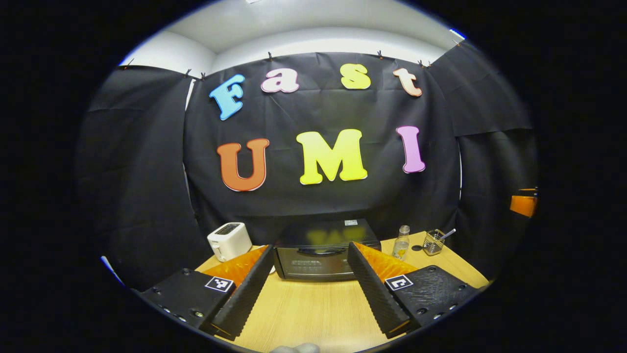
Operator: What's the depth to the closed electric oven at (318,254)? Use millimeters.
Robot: 380 mm
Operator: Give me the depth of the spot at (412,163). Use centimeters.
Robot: 71.7 cm
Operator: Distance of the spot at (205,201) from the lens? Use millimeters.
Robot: 736 mm
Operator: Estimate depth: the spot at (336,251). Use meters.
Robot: 0.380 m
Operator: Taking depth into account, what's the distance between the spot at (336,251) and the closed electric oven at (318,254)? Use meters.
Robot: 0.049 m
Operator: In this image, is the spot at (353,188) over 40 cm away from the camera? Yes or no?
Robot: yes
